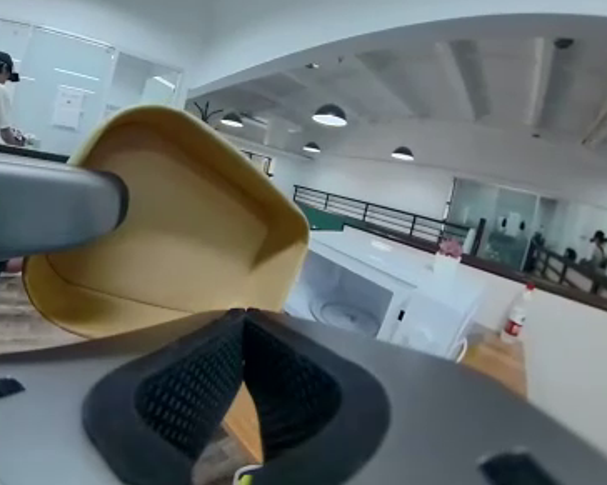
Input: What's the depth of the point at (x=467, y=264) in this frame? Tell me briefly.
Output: In camera coordinates, the point at (x=467, y=264) has a depth of 102.8 cm.
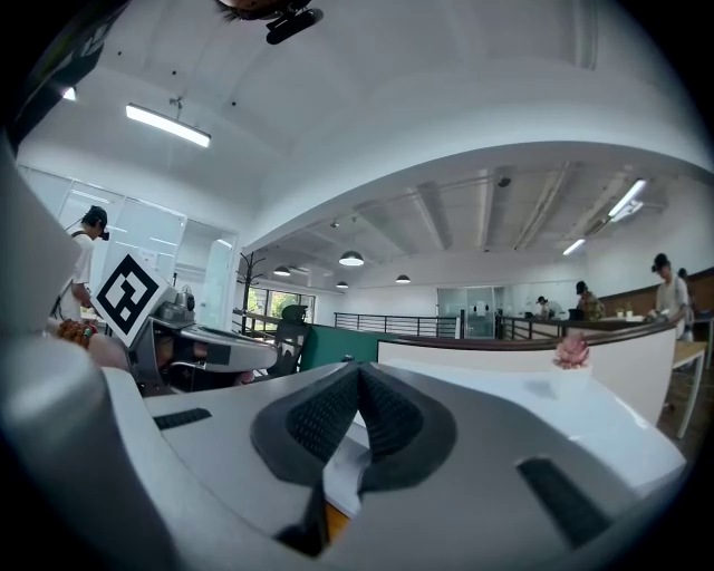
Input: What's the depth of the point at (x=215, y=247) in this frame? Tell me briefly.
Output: In camera coordinates, the point at (x=215, y=247) has a depth of 240.5 cm.
